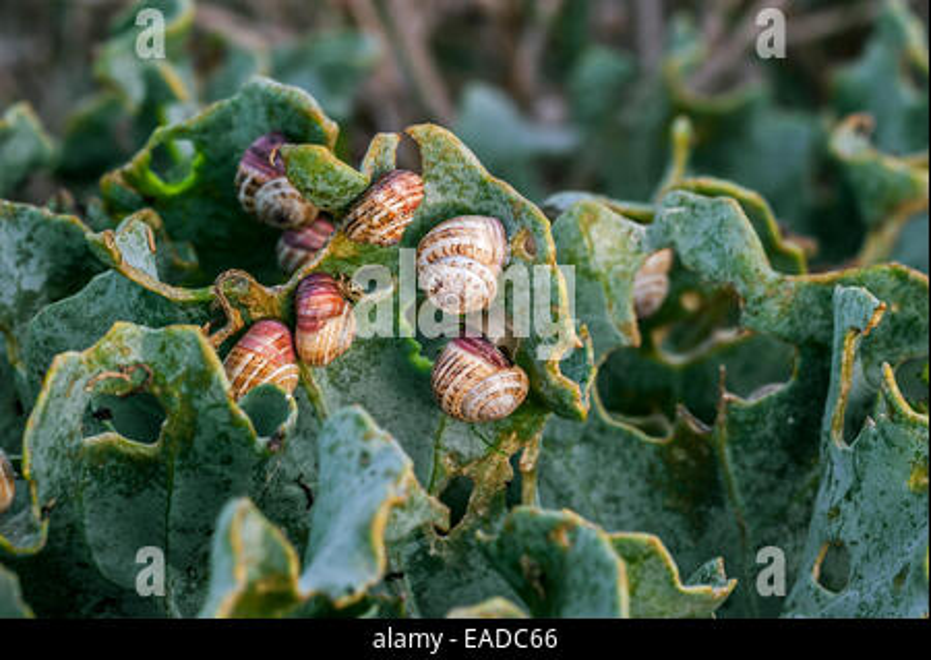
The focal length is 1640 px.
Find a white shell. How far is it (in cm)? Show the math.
Position in the image: (462, 263)
Edges: (441, 309), (483, 216)
Size in pixels = √((483 − 441)² + (309 − 216)²) = 102 px
Physical size ≈ 1.7 cm
Depth = focal length × physical size / size in pixels = 1640 × 1.7 / 102 = 27.3 cm
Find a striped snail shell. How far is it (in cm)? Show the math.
Position in the image: (272, 187)
Edges: (251, 145), (292, 228)
Size in pixels = √((292 − 251)² + (228 − 145)²) = 93 px
Physical size ≈ 1.6 cm
Depth = focal length × physical size / size in pixels = 1640 × 1.6 / 93 = 28.2 cm
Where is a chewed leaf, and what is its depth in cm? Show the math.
Position in the image: (139, 468)
Edges: (125, 323), (168, 609)
Size in pixels = √((168 − 125)² + (609 − 323)²) = 289 px
Physical size ≈ 4.7 cm
Depth = focal length × physical size / size in pixels = 1640 × 4.7 / 289 = 26.7 cm
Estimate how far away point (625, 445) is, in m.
0.306
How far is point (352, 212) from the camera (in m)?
0.273
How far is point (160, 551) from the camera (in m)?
0.271
